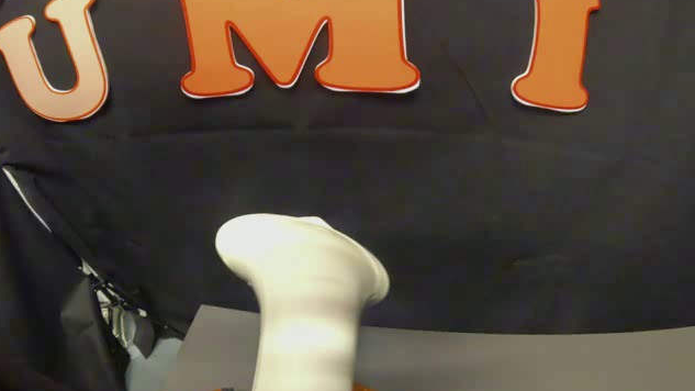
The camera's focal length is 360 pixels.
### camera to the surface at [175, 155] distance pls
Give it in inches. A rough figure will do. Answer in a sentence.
The z-distance from the camera to the surface at [175, 155] is 25 in.

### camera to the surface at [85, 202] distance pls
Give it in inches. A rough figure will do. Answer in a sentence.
The z-distance from the camera to the surface at [85, 202] is 29 in.

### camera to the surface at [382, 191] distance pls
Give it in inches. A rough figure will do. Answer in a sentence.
The z-distance from the camera to the surface at [382, 191] is 27 in.

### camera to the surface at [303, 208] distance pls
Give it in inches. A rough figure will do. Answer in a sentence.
The z-distance from the camera to the surface at [303, 208] is 28 in.

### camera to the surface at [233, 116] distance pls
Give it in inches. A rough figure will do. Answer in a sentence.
The z-distance from the camera to the surface at [233, 116] is 23 in.

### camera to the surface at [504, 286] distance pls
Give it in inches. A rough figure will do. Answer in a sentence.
The z-distance from the camera to the surface at [504, 286] is 32 in.

